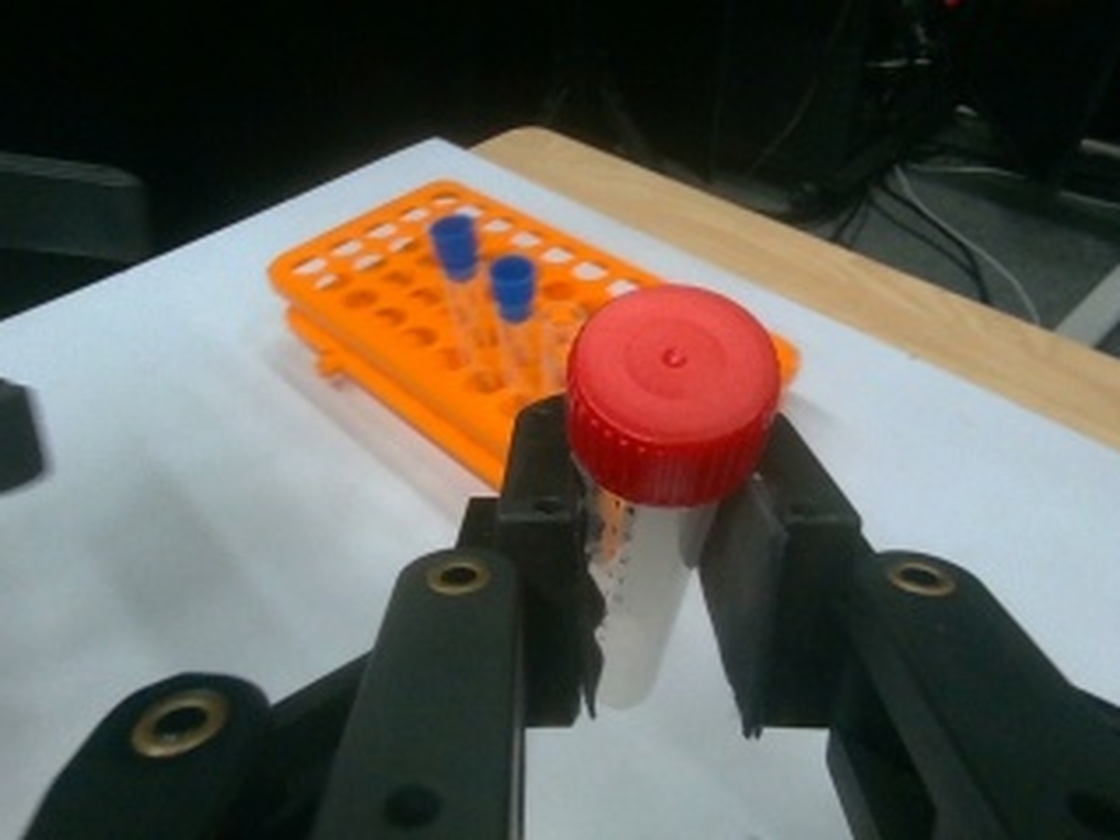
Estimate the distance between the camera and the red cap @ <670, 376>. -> 6.5 centimeters
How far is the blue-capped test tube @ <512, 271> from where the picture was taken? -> 25.3 centimeters
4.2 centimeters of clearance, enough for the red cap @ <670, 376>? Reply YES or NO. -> YES
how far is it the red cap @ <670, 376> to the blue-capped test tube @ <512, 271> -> 19.5 centimeters
